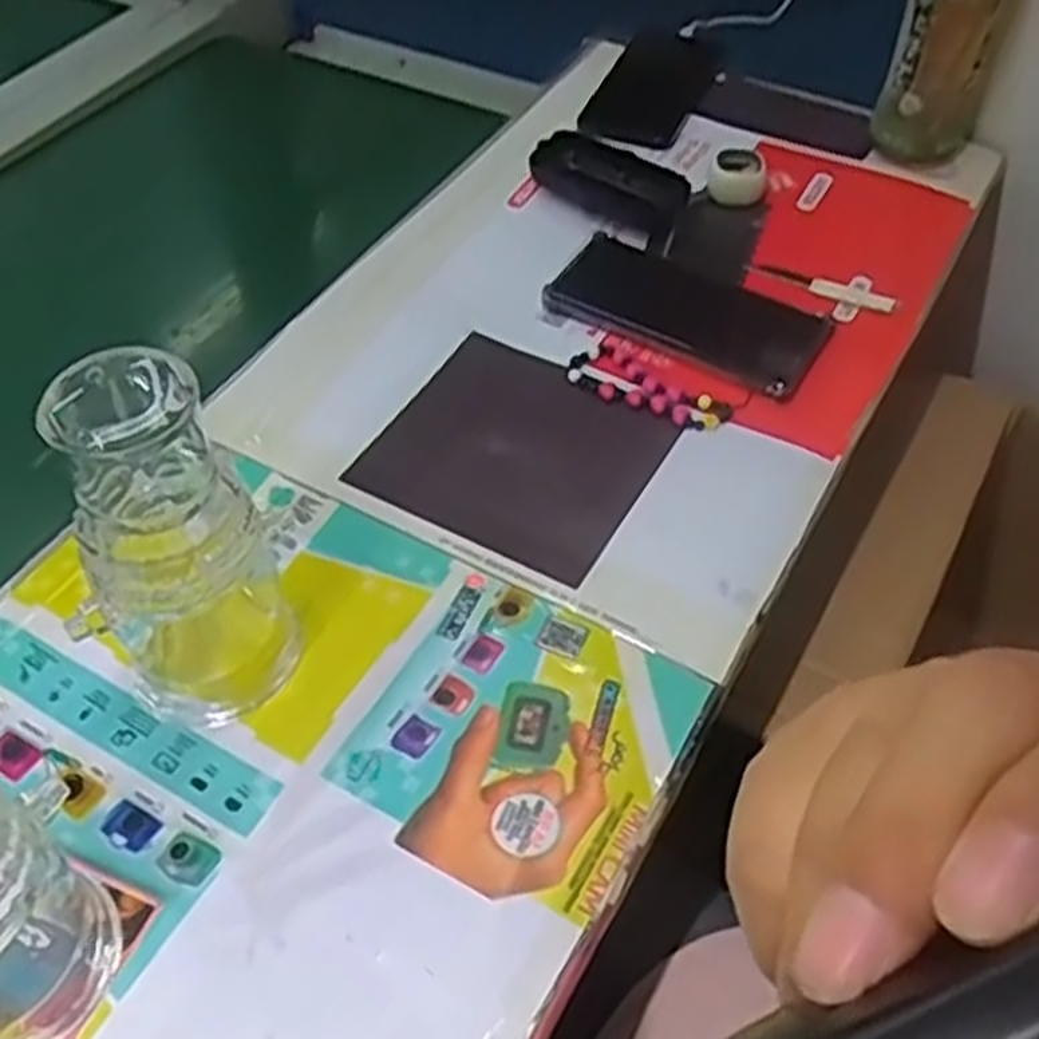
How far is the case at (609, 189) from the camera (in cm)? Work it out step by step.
Endpoints: (532, 151), (681, 212)
Actual span: about 11.0 cm
Span in the image = sqrt((681 - 532)^2 + (212 - 151)^2) = 161 px
Focal length: about 1070 px
Distance = focal length * actual span / span in the image = 1070 * 11.0 / 161 = 73.1 cm
